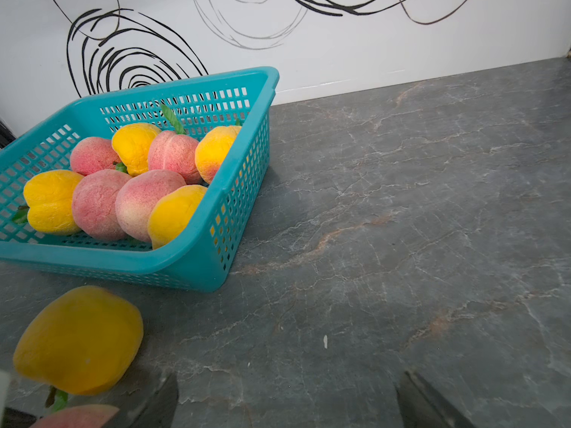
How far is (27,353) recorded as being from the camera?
0.175 metres

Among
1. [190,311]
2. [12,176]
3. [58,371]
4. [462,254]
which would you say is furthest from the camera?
[12,176]

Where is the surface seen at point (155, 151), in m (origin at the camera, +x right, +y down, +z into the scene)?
(-0.158, -0.071, 0.312)

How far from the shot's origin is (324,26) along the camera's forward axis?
41.9 cm

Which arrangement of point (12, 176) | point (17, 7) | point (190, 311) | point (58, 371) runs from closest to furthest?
1. point (58, 371)
2. point (190, 311)
3. point (12, 176)
4. point (17, 7)

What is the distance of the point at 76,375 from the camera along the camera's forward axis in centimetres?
17.5

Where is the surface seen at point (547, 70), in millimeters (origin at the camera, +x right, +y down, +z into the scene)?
(372, -190, 352)

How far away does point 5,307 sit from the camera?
0.302 m

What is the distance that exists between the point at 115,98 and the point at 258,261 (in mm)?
323

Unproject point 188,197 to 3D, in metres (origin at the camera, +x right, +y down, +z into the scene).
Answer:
(-0.083, -0.013, 0.220)

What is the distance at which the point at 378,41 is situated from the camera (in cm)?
42.1

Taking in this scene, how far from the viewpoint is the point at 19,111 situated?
0.618 meters

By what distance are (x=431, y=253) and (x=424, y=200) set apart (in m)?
0.061

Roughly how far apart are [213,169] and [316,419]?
23.5 centimetres

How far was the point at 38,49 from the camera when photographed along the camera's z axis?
51.2cm

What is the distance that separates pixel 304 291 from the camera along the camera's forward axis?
22.9 cm

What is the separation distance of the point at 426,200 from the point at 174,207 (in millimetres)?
244

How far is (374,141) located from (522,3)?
30.1 centimetres

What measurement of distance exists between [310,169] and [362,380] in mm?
228

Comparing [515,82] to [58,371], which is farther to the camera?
[515,82]

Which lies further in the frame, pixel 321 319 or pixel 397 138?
pixel 397 138

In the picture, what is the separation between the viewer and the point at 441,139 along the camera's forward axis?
1.023 feet

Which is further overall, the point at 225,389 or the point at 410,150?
the point at 410,150
